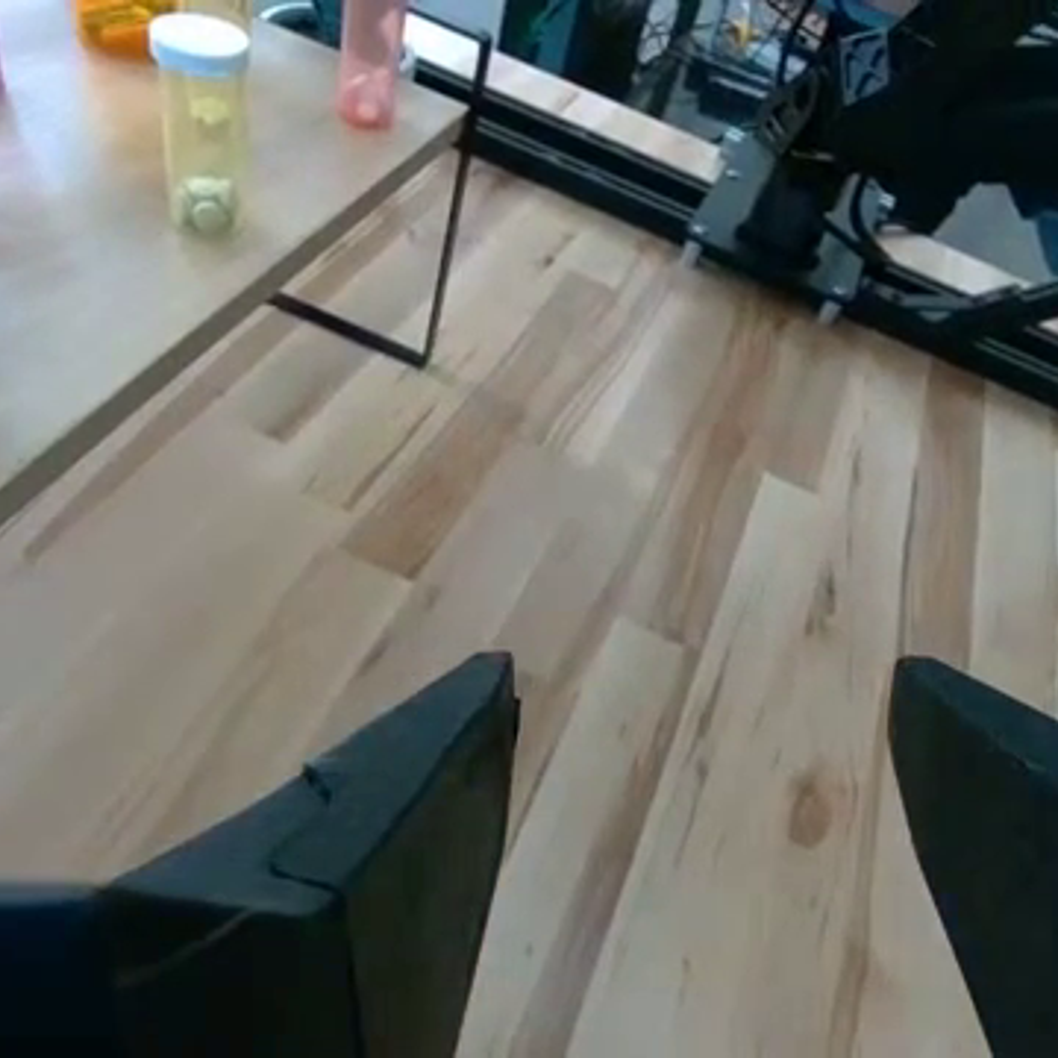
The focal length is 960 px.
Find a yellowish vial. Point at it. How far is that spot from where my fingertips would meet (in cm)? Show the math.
Where the fingertips would meet: pixel (723, 703), depth ≈ 11.0 cm
Yellowish vial: pixel (207, 130), depth ≈ 29.6 cm
Forward = object depth - fingertip depth = 29.6 - 11.0 = 18.6 cm
Right of the fingertips ≈ -14.4 cm
Down from the fingertips ≈ -14.6 cm
Distance = √(forward² + right² + down²) = √(18.6² + (-14.4)² + (-14.6)²) = 27.7 cm
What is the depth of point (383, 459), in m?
0.48
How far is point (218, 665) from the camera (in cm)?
37.6
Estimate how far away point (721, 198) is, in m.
0.71
